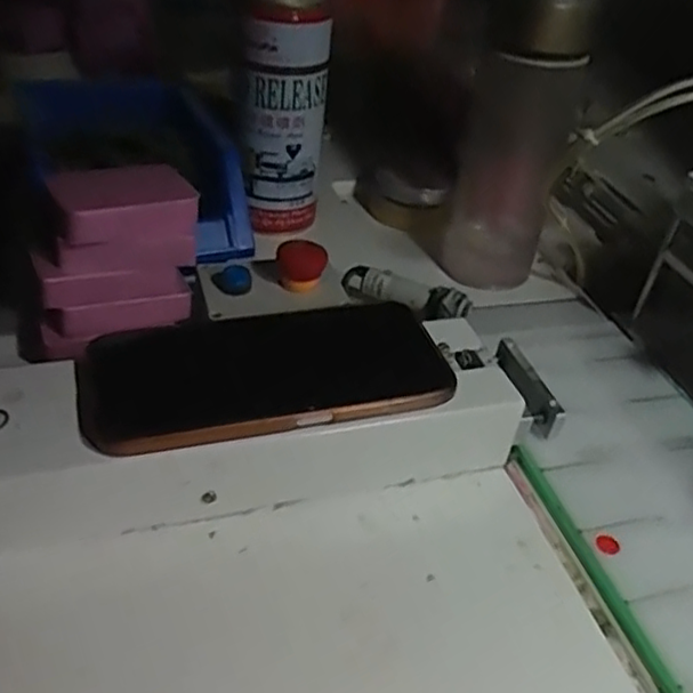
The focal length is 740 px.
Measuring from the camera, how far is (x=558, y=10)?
43.6 centimetres

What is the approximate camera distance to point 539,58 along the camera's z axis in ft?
1.491

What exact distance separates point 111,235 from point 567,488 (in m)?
0.259

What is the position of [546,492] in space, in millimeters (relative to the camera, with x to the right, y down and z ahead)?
(99, 72, 370)

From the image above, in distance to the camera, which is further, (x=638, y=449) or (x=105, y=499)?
(x=638, y=449)

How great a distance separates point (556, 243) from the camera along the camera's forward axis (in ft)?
1.888

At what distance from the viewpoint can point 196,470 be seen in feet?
1.042

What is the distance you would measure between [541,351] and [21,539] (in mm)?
301

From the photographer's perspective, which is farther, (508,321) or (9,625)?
(508,321)

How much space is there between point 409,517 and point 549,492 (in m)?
0.073

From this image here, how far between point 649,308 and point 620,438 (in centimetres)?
12.8

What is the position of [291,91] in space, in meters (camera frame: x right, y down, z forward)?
(-0.035, -0.163, 0.477)

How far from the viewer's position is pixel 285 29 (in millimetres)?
461

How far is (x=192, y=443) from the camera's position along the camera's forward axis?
0.309 m

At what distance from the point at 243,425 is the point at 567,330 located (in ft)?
0.832

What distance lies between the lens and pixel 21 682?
0.285 meters

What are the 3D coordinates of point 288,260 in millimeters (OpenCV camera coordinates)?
(-33, -49, 424)

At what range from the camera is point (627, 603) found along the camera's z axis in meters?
0.321

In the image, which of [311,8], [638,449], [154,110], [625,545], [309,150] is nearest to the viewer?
[625,545]

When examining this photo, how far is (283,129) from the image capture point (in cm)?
49.4

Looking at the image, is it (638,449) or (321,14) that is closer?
(638,449)

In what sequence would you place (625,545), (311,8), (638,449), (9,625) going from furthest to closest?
(311,8) → (638,449) → (625,545) → (9,625)

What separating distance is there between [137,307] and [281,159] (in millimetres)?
164
